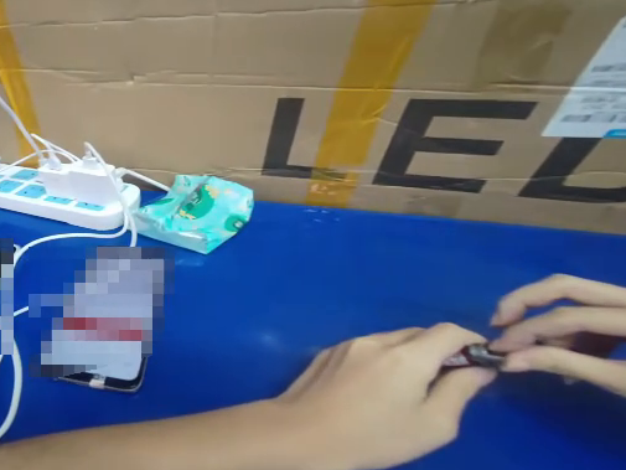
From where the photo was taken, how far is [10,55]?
1.035 ft

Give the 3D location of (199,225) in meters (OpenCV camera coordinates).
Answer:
(-0.101, -0.009, 0.404)

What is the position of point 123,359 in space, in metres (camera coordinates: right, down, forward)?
(-0.117, 0.116, 0.261)

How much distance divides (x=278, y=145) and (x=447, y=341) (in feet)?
0.913

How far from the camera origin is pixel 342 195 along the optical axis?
0.521m

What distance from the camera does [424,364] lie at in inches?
10.79

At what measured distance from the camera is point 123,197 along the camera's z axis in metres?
0.396

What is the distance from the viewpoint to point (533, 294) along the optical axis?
0.314 m

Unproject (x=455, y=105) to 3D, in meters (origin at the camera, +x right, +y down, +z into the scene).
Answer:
(0.118, -0.157, 0.445)

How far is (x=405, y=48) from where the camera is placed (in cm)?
39.3

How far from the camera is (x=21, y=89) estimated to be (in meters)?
0.349

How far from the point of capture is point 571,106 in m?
0.454

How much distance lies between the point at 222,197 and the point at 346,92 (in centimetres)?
17.8

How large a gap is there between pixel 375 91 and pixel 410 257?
0.245 m

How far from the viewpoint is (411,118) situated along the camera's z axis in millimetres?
453
